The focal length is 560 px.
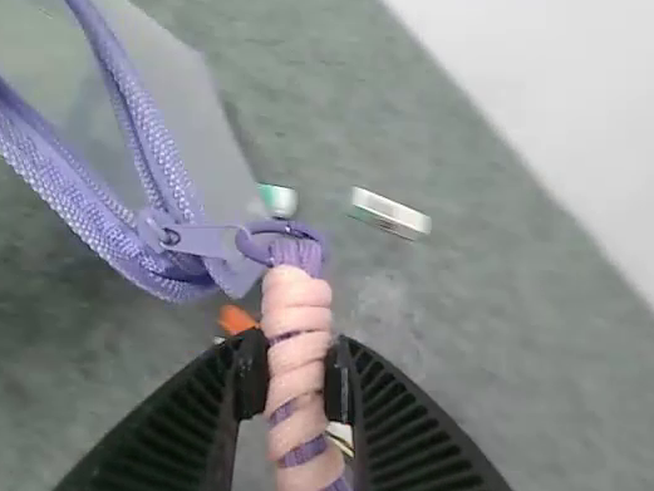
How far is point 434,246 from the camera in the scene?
0.428 metres

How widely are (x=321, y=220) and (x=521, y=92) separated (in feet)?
0.746

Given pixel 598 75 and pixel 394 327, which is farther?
pixel 598 75

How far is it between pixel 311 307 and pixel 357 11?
1.364 feet

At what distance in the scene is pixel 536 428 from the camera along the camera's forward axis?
405 mm

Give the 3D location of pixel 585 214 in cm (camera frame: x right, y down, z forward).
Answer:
(23.7, -2.9, 51.6)

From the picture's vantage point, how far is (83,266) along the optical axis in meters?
0.309

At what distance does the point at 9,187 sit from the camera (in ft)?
1.007

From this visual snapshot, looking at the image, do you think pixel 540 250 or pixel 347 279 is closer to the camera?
pixel 347 279

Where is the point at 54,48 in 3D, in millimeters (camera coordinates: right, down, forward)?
(-165, -120, 349)

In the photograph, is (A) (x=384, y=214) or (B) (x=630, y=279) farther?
(B) (x=630, y=279)

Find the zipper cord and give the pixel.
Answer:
(296, 307)

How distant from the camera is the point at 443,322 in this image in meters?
0.404

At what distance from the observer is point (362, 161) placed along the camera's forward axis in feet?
1.403

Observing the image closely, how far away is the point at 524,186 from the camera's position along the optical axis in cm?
50.4

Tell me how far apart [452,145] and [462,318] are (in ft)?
0.509

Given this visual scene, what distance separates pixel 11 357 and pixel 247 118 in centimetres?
20.9

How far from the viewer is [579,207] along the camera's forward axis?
0.516 meters
